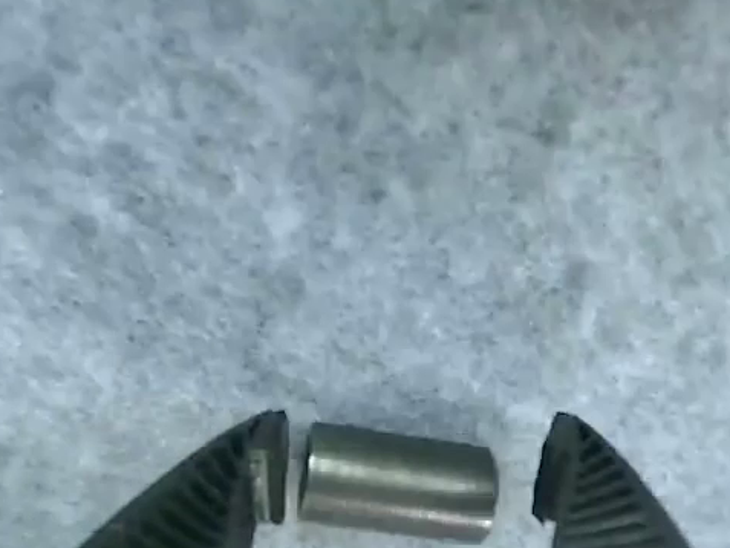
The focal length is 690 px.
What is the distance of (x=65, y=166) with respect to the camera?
0.358 feet

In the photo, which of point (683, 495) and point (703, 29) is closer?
point (703, 29)

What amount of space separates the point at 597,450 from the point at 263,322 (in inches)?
2.28

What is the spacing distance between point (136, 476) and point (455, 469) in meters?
0.06

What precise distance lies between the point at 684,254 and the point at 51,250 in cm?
10.8

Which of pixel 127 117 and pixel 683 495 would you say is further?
pixel 683 495

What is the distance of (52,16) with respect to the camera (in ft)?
0.34

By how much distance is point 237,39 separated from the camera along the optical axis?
10.7 cm

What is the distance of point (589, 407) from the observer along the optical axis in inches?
5.15

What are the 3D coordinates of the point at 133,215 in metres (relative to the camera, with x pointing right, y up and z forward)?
(-0.037, 0.010, 0.112)

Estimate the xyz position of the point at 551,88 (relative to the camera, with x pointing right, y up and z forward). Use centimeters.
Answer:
(3.1, 3.0, 11.5)

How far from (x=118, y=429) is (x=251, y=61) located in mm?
66

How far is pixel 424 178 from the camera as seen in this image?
116 mm

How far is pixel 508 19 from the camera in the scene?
0.11m

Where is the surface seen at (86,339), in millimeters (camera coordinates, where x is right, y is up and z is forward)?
(-47, -11, 117)

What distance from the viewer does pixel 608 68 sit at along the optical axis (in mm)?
115

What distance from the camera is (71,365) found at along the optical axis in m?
0.12

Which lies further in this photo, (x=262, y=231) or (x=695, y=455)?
(x=695, y=455)

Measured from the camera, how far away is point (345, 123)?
0.11m
